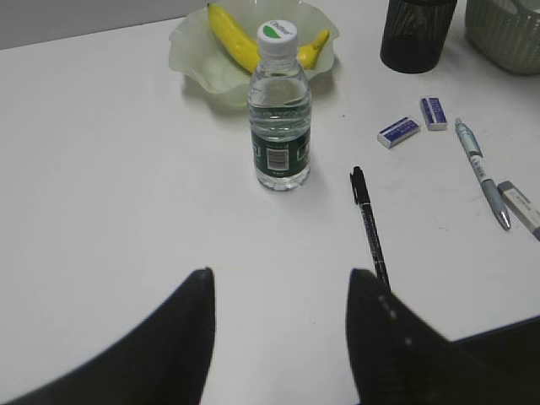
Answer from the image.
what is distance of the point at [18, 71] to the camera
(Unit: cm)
59.8 centimetres

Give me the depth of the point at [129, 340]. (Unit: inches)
3.2 inches

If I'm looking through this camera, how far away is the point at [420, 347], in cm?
7.9 centimetres

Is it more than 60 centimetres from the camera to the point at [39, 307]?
No

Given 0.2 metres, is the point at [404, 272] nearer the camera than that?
No

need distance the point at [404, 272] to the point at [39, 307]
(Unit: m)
0.326 metres

